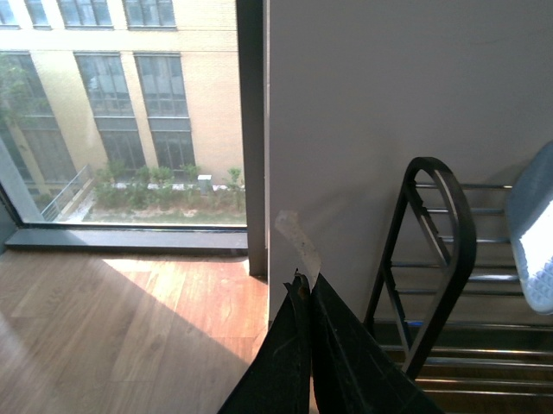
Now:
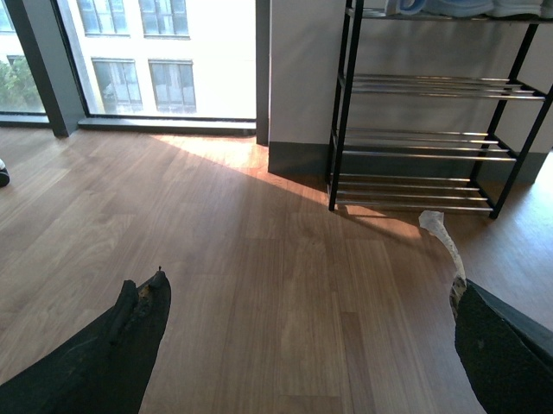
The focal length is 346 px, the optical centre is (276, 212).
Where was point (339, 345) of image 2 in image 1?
hidden
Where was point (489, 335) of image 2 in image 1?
on the gripper
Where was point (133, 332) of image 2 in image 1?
on the gripper
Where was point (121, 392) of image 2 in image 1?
on the gripper
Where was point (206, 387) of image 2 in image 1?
out of view
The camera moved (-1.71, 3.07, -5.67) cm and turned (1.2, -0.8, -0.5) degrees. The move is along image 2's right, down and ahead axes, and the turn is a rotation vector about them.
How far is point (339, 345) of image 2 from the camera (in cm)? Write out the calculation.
Same point in image 1: hidden, so can't triangulate
Estimated depth ~ 65.9 cm
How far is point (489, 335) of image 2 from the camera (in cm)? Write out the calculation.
Same point in image 1: it moves with the camera, so can't triangulate
Estimated depth ~ 8.1 cm
